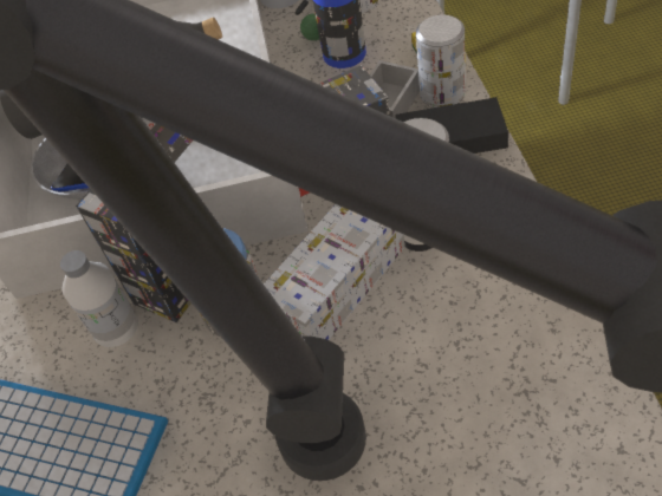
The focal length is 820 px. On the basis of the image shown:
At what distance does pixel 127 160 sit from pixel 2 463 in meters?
0.553

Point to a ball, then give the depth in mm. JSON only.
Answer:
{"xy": [310, 27], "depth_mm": 1299}

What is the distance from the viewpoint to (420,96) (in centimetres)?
122.0

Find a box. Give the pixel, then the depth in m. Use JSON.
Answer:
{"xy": [332, 271], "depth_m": 0.953}

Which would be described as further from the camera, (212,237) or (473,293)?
(473,293)

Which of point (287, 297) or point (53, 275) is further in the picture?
point (53, 275)

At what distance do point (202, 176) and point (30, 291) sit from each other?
11.17 inches

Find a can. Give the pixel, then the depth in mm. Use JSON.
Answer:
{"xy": [441, 60], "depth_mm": 1122}

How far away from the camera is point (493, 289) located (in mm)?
997

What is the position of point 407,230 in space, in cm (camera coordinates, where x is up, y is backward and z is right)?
(0.9, -44.5, 4.1)

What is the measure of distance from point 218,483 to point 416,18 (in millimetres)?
812

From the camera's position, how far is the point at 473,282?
1.007 m

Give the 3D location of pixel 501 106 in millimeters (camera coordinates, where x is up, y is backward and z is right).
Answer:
(404, -2344, 488)

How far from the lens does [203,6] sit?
1426mm

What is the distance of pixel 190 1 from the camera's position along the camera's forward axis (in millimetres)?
1440

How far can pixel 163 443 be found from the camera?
3.055 feet

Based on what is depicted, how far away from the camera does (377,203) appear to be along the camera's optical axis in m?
0.435

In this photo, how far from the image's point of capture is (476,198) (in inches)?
16.81

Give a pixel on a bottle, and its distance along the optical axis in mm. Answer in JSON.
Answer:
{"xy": [97, 300], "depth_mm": 947}

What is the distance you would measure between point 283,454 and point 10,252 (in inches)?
17.12

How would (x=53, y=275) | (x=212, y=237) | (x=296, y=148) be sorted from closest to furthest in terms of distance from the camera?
(x=296, y=148) → (x=212, y=237) → (x=53, y=275)
